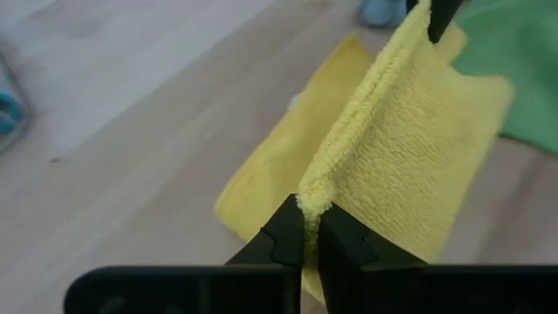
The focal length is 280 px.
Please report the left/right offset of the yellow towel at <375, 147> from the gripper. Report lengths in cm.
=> 2.8 cm to the right, roughly.
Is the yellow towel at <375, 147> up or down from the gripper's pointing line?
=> To aim directly at the yellow towel at <375, 147>, the end effector must shift, in its own frame, up.
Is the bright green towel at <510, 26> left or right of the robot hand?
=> Right, I think.
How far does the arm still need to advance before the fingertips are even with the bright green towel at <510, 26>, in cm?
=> About 10.3 cm.
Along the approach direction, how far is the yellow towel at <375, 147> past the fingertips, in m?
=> 0.012 m in the pointing direction.
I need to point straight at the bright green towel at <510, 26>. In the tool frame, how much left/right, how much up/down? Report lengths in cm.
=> The gripper should go 13.8 cm to the right and 7.4 cm up.
